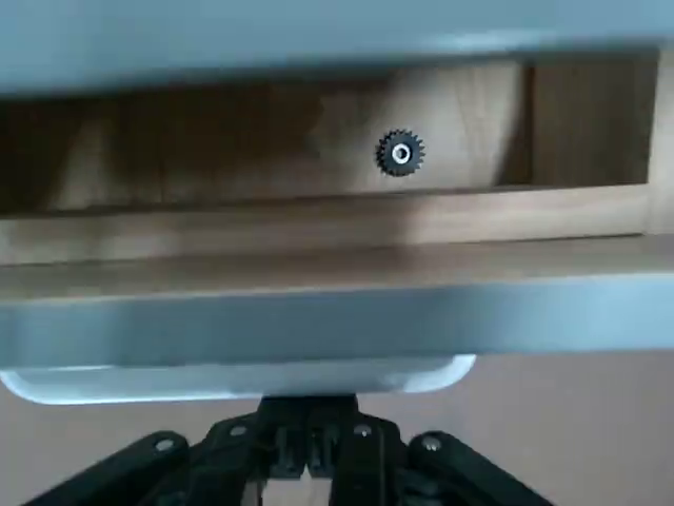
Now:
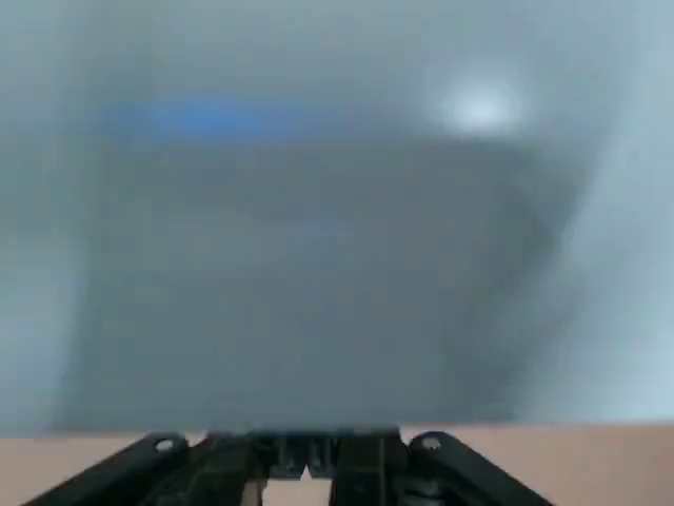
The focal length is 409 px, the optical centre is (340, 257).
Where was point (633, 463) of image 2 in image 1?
[648, 420]
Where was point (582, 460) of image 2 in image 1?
[595, 417]
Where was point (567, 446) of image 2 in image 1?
[579, 402]
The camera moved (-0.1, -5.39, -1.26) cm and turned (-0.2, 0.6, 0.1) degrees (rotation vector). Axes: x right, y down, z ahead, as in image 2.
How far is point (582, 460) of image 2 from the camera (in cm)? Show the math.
Same point in image 1: (595, 417)
Lens distortion: small
Corrected for the turn = (595, 417) rotated by (0.2, -0.6, -0.1) degrees = (589, 414)
Shift in y = 414 - 460 = -46 px
Pixels from centre = 414 - 257 = 157 px
Depth = (focal length · move down - pixels from centre · move ahead) / shift = (409 · (-5.39) - 157 · (-1.26)) / (-46) = (-2204.51 - (-197.82)) / (-46) = -2006.69 / (-46) = 43.6 cm
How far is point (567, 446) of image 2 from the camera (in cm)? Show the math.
Same point in image 1: (579, 402)
Lens distortion: small
Corrected for the turn = (579, 402) rotated by (0.2, -0.6, -0.1) degrees = (573, 399)
Shift in y = 399 - 446 = -47 px
Pixels from centre = 399 - 257 = 142 px
Depth = (focal length · move down - pixels from centre · move ahead) / shift = (409 · (-5.39) - 142 · (-1.26)) / (-47) = (-2204.51 - (-178.92)) / (-47) = -2025.59 / (-47) = 43.1 cm
